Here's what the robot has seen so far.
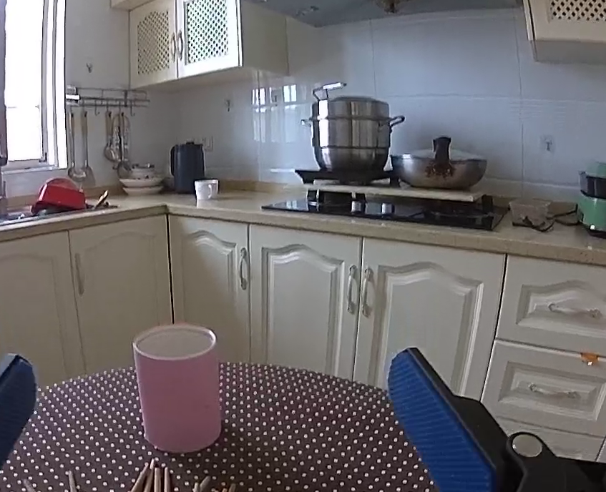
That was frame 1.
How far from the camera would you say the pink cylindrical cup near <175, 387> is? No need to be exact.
37 centimetres.

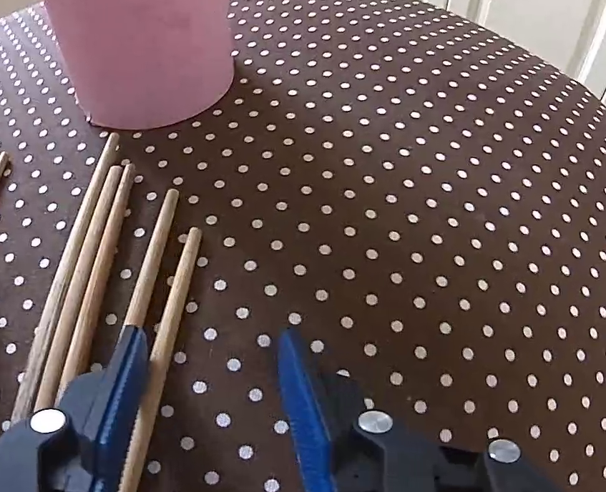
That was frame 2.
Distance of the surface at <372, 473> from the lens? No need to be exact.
7 centimetres.

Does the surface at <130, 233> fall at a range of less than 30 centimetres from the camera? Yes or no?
Yes.

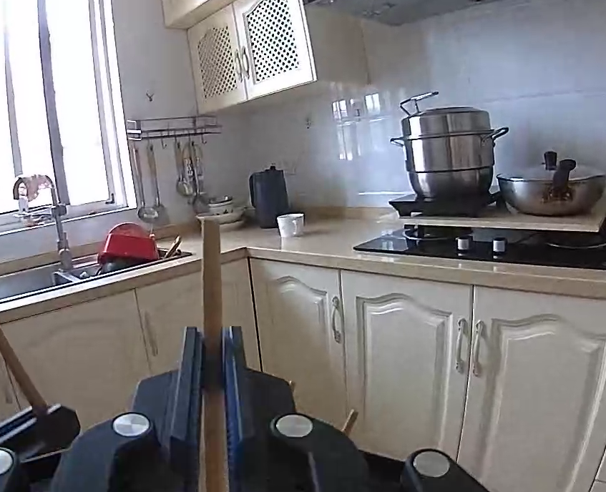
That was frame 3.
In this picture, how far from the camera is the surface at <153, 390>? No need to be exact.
9 centimetres.

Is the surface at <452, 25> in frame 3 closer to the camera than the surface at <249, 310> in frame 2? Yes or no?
No.

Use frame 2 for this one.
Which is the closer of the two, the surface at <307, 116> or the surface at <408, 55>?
The surface at <307, 116>.

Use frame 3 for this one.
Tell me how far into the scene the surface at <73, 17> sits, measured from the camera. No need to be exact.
162 centimetres.

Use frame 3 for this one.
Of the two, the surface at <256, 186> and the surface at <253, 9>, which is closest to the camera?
The surface at <253, 9>.

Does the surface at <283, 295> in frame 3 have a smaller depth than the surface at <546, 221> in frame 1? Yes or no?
No.

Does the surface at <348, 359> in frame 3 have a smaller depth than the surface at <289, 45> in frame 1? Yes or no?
Yes.

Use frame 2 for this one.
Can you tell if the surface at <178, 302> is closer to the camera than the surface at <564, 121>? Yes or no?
Yes.

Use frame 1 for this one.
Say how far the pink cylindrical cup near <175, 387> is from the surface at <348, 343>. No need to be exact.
98 centimetres.

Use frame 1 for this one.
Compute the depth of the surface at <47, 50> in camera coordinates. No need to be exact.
169 centimetres.

